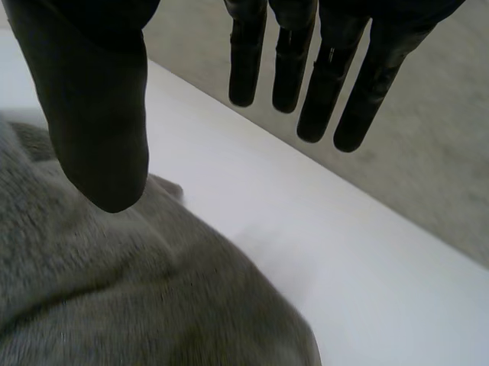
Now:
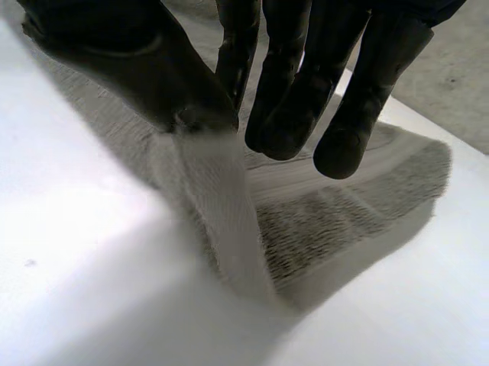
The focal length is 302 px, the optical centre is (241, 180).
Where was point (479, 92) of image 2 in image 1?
[391, 165]
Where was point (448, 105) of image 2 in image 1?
[369, 175]
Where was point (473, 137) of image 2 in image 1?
[391, 201]
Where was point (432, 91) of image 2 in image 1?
[355, 162]
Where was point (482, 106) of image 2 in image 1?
[395, 176]
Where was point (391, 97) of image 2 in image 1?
[322, 167]
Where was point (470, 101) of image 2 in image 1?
[385, 171]
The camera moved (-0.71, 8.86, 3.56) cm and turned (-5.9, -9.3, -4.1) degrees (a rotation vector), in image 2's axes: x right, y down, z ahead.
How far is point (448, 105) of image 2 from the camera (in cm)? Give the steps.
Same point in image 1: (369, 175)
Lens distortion: small
Corrected for the turn = (369, 175) rotated by (5.9, 9.3, 4.1) degrees = (434, 154)
Parallax in y = 154 - 105 = 49 px
Pixels from centre = 154 - 180 = -26 px
Depth = (focal length * move down - pixels from centre * move ahead) / parallax = (302 * 8.86 - (-26) * 3.56) / 49 = (2675.72 - (-92.56)) / 49 = 2768.28 / 49 = 56.5 cm
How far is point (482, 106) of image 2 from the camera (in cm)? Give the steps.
Same point in image 1: (395, 176)
Lens distortion: small
Corrected for the turn = (395, 176) rotated by (5.9, 9.3, 4.1) degrees = (465, 157)
Parallax in y = 157 - 106 = 51 px
Pixels from centre = 157 - 180 = -23 px
Depth = (focal length * move down - pixels from centre * move ahead) / parallax = (302 * 8.86 - (-23) * 3.56) / 51 = (2675.72 - (-81.88)) / 51 = 2757.6 / 51 = 54.1 cm
